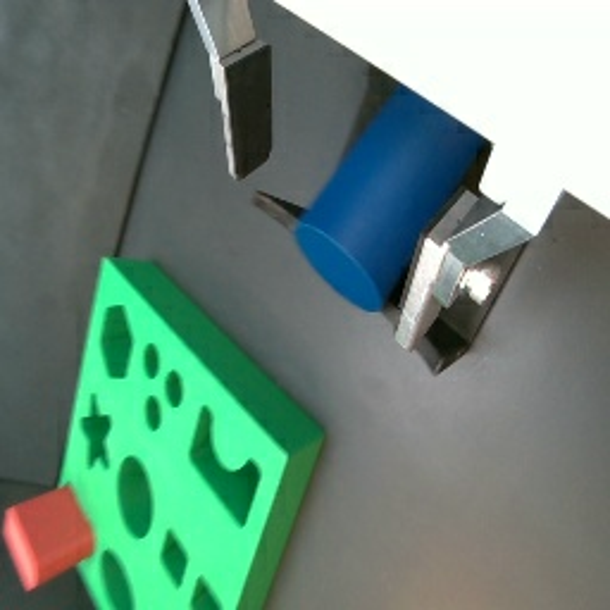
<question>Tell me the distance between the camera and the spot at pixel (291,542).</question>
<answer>Its depth is about 290 millimeters.</answer>
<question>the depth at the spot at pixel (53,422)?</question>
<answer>It's about 463 millimeters away.</answer>
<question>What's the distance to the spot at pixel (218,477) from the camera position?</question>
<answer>Around 278 millimeters.</answer>
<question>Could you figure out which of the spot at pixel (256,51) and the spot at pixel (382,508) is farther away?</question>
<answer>The spot at pixel (382,508) is more distant.</answer>
